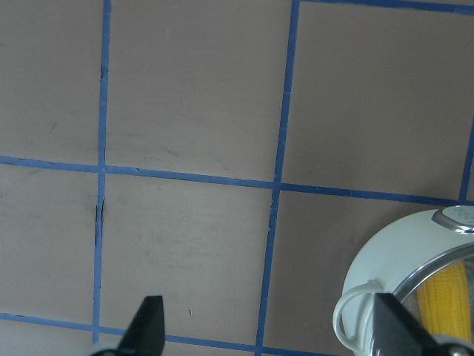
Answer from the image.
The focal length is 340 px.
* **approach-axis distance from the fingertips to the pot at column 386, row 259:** 8.1 inches
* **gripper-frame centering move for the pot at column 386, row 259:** Right: 5.8 inches, down: 2.0 inches
